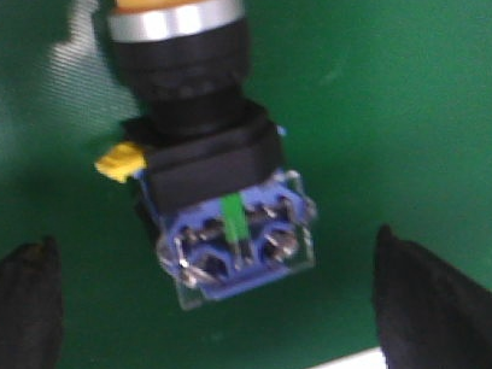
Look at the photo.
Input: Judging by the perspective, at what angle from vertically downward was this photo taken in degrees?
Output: 25 degrees
